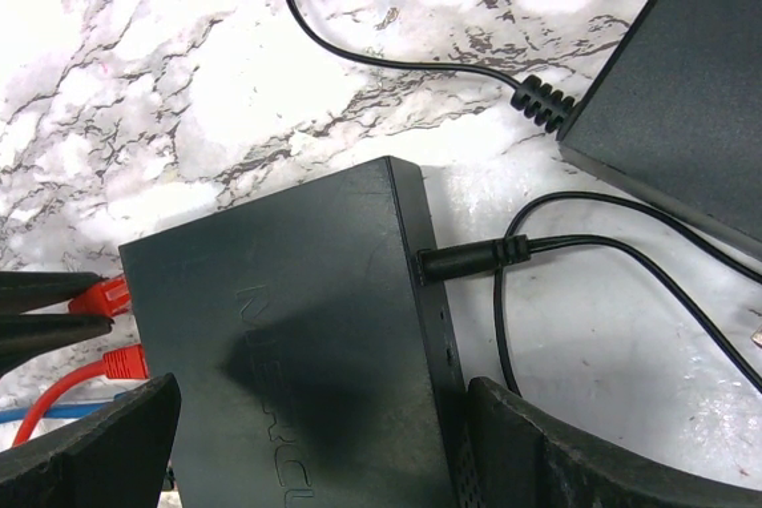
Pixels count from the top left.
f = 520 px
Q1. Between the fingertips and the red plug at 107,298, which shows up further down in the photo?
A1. The fingertips

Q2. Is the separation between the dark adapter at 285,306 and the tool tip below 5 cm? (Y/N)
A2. Y

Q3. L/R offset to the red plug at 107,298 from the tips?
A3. Left 79 mm

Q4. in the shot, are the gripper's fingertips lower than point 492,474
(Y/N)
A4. N

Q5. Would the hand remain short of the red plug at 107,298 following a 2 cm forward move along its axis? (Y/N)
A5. Y

